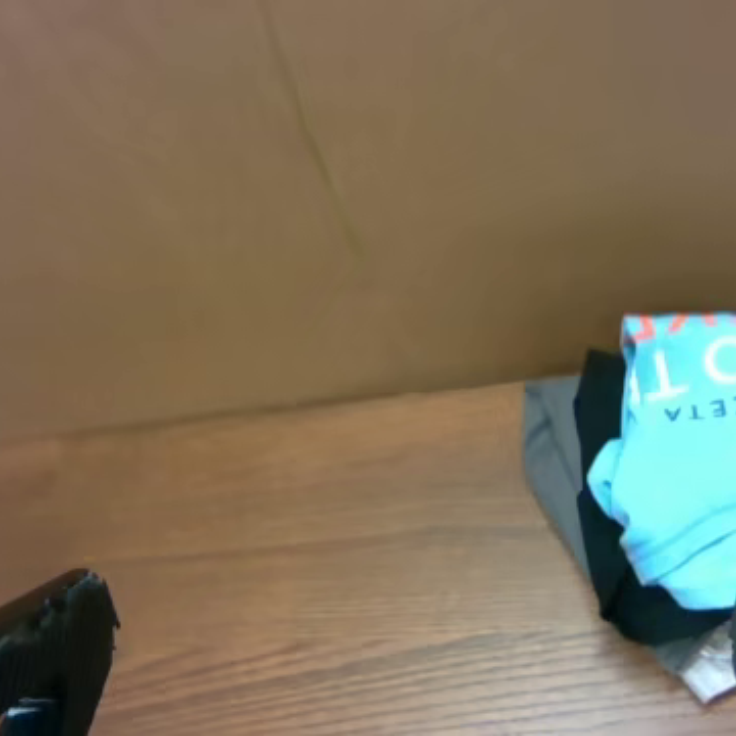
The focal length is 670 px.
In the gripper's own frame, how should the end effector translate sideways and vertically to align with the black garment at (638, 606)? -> 15.0 cm right, then 27.3 cm down
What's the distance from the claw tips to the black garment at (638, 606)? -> 41.8 cm
